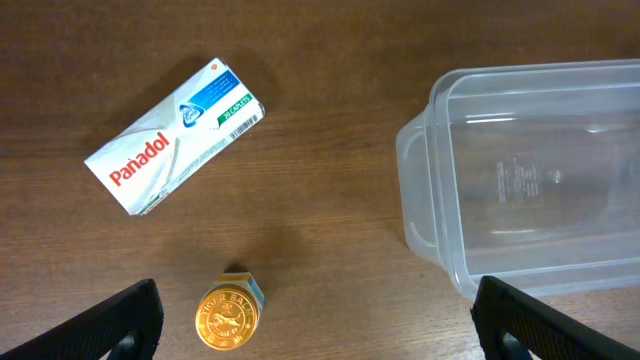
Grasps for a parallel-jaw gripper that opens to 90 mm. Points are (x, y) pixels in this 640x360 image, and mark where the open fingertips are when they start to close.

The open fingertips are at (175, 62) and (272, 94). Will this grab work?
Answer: No

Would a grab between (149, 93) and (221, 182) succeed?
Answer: Yes

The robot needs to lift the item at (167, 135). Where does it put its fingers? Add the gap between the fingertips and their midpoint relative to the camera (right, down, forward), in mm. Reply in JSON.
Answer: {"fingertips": [[154, 98], [216, 178]], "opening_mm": 78, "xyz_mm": [-106, -33, 252]}

